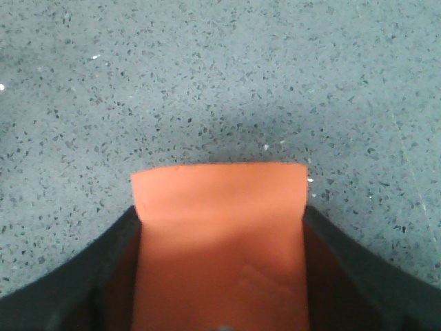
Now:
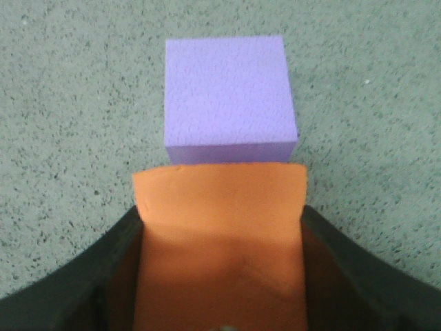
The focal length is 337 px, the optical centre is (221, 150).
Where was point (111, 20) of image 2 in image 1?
out of view
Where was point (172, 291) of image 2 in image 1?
moved
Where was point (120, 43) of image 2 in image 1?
out of view
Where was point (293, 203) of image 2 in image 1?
moved
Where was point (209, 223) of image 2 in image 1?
moved
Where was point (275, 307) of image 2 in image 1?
moved
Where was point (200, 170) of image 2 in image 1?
moved
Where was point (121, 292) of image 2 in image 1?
on the gripper
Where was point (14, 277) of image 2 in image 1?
out of view
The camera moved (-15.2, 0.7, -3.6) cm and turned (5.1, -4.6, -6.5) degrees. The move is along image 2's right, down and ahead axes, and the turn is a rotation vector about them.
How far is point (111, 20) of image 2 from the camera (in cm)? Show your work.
Match in image 1: out of view, so can't triangulate
Depth ≈ 25.9 cm
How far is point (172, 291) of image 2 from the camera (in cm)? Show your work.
Match in image 1: it moved, so can't triangulate
Depth ≈ 10.1 cm
